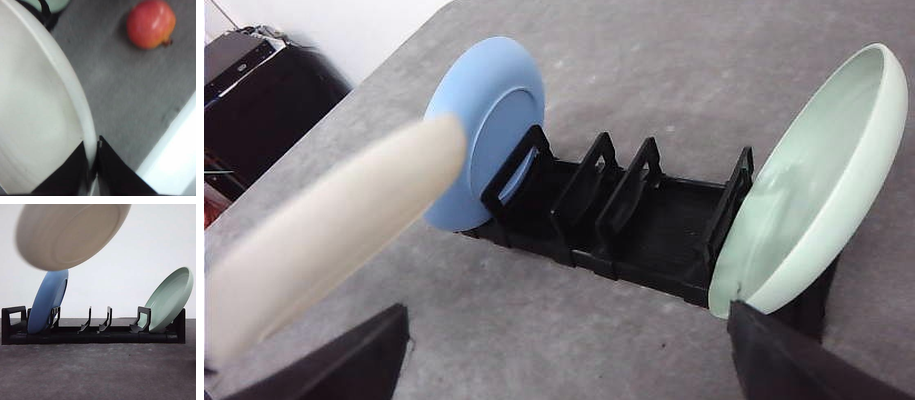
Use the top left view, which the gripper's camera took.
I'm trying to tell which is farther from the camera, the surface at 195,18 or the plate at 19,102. surface at 195,18
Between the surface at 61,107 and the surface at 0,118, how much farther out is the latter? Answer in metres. 0.061
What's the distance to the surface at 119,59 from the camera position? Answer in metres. 0.368
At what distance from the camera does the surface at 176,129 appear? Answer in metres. 0.347
